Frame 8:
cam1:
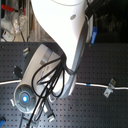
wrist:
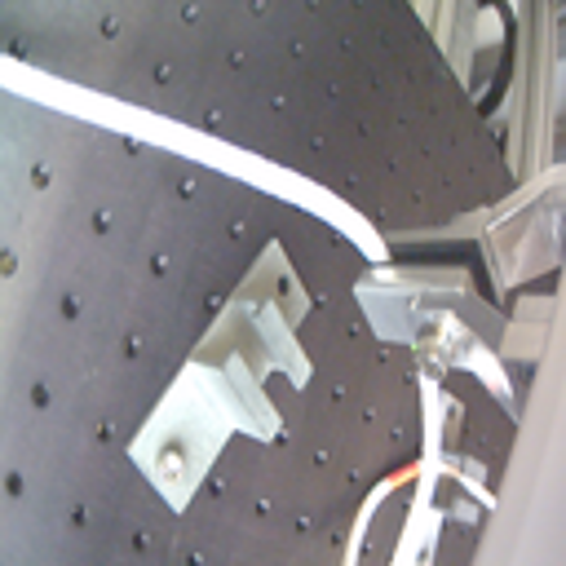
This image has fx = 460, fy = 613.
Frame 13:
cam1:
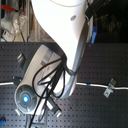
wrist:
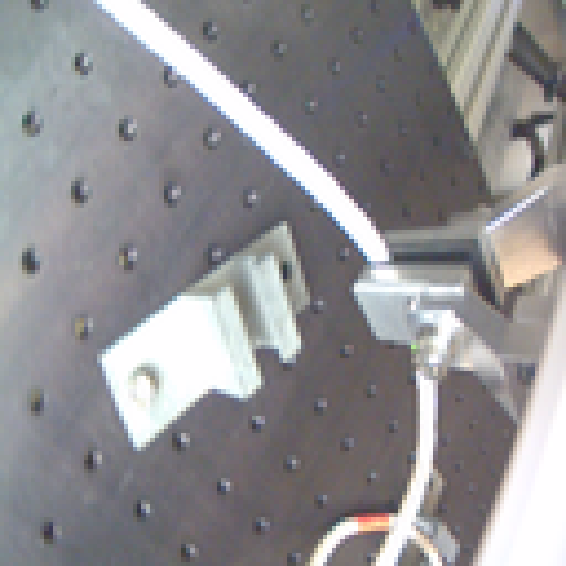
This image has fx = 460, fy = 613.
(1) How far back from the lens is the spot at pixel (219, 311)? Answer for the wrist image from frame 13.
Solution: Approximately 15.1 cm.
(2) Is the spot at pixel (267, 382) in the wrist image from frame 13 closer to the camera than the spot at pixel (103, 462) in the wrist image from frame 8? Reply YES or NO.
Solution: NO.
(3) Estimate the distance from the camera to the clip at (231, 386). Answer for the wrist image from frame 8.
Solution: Approximately 15.4 cm.
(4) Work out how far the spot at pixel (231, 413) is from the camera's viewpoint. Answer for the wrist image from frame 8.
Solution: Approximately 17.1 cm.
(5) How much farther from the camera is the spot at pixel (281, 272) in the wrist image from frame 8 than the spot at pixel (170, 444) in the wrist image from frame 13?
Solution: 2.9 cm.
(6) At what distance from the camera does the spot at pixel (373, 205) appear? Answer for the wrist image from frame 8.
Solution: Approximately 23.9 cm.
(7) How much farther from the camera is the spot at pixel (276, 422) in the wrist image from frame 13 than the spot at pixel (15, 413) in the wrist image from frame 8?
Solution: 6.3 cm.
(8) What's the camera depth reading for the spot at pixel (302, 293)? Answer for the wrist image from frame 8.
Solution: Approximately 20.4 cm.
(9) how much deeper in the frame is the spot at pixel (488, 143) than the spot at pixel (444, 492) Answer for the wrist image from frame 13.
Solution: Approximately 30.6 cm.
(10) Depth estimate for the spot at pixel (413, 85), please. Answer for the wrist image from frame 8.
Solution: Approximately 26.5 cm.
